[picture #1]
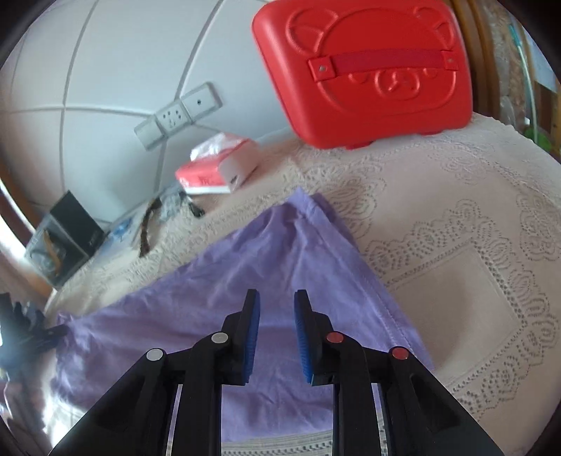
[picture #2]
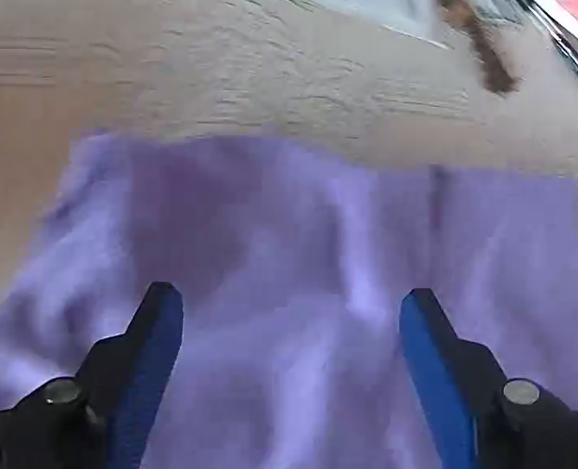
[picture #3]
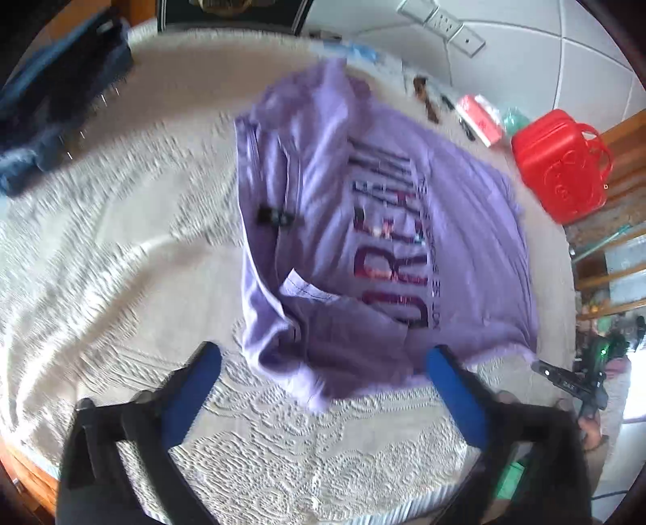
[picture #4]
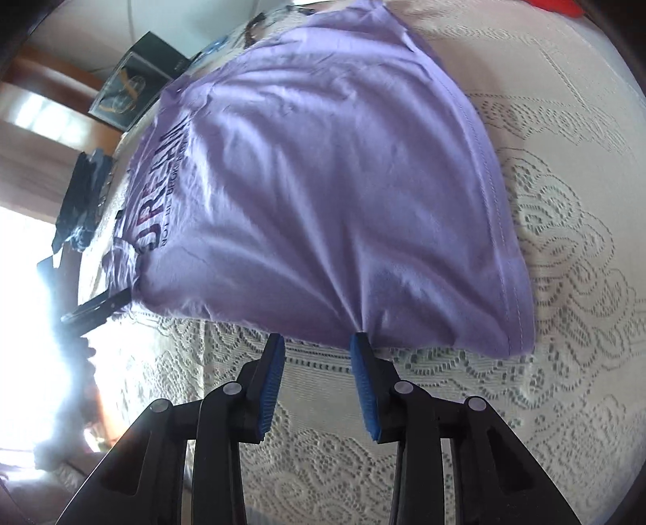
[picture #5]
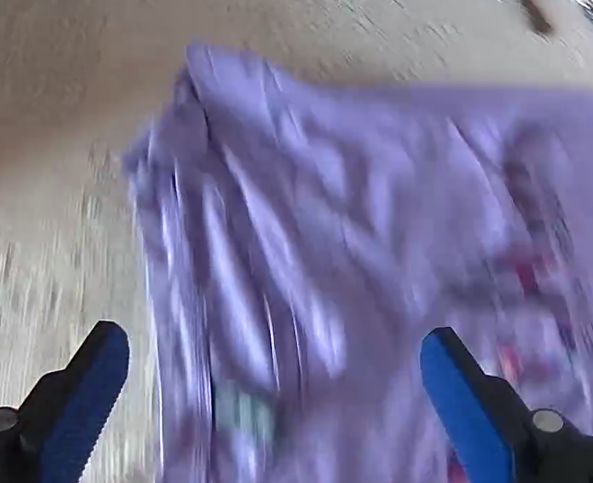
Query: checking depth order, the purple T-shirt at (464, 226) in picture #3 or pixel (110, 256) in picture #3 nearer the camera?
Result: The nearer one is pixel (110, 256) in picture #3.
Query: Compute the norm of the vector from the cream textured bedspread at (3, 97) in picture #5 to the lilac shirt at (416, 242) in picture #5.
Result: The distance is about 0.238 metres.
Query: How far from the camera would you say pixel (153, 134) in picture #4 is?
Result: Close to 0.311 metres.
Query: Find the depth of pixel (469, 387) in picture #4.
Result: 0.097 metres from the camera.
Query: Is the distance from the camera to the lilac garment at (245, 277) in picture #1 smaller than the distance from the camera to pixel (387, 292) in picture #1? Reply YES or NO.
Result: NO.
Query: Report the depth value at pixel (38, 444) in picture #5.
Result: It's 0.057 metres away.
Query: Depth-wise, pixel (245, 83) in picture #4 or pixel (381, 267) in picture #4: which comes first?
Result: Pixel (381, 267) in picture #4, I think.
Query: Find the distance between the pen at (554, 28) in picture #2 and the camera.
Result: The depth is 0.341 metres.
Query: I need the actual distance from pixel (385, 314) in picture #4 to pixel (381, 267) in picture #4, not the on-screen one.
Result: About 0.024 metres.
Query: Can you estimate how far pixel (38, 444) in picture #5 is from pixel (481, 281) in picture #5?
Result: I get 0.205 metres.
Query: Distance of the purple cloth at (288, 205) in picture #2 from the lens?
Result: I'd say 0.198 metres.
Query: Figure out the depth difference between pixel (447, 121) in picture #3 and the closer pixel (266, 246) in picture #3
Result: Close to 0.162 metres.
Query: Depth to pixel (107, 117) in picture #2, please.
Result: I'd say 0.211 metres.
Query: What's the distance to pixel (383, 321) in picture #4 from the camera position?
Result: Roughly 0.118 metres from the viewpoint.
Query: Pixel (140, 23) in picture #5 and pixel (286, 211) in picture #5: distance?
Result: approx 0.153 metres
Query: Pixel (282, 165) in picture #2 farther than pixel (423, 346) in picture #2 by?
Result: Estimated 0.099 metres.
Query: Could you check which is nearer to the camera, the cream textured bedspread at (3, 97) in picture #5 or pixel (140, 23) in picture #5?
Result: The cream textured bedspread at (3, 97) in picture #5 is closer to the camera.
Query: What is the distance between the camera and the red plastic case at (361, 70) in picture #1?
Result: That's 0.176 metres.
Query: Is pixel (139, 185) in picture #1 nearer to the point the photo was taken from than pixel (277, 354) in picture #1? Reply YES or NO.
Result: NO.
